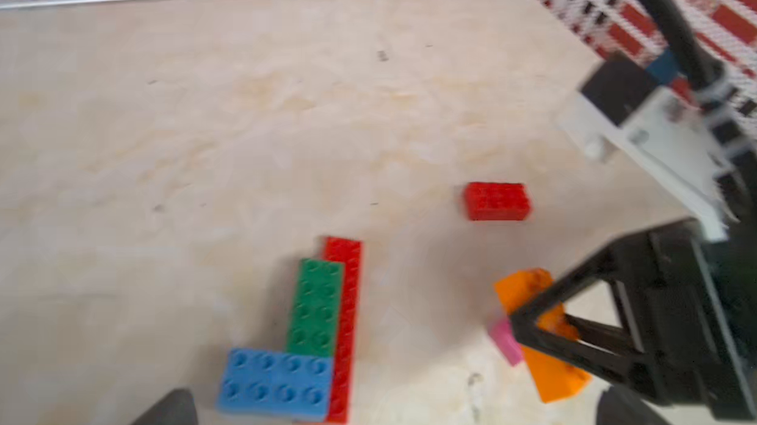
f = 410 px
(1) In the camera's view, which way, right or left, should the orange lego brick seen at <558, 377> be pushed to move it away from the gripper?
Solution: right
(2) If this picture were projected onto a translucent screen, which side would the orange lego brick seen at <558, 377> be on for someone watching from behind it: left or right?
Solution: left
(3) Would an arrow drawn from the gripper pointing toward the blue brick seen at <273, 383> aim to the right or left?
Solution: left
